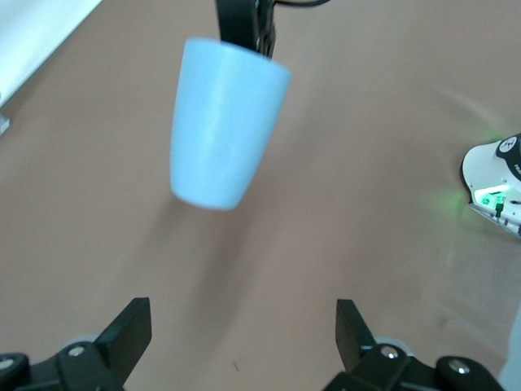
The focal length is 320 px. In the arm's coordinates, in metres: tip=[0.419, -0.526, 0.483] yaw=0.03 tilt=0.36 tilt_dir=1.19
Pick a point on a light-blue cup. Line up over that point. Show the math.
Light-blue cup: at (232, 89)
Going straight down, the gripper lands at: (224, 287)
Gap right in the picture ≈ -0.005 m, ignoring height (the point only appears right of the landing spot because of the viewpoint)
Gap up in the picture ≈ 0.146 m
Picture right, in the arm's axes = (cos(yaw), sin(yaw)) = (cos(0.03), sin(0.03)) = (1.000, 0.030)
Picture up, in the arm's axes = (-sin(yaw), cos(yaw)) = (-0.030, 1.000)
Move = gap right × picture right + gap up × picture up = -0.005 × (1.000, 0.030) + 0.146 × (-0.030, 1.000) = (-0.009, 0.146) m
Goal = tip + move = (0.419, -0.526) + (-0.009, 0.146) = (0.410, -0.380) m
Distance to move = √((-0.009)² + 0.146²) = 0.146 m
Lined up before the move (within 0.02 m)? 0.146 ≥ 0.02, so no
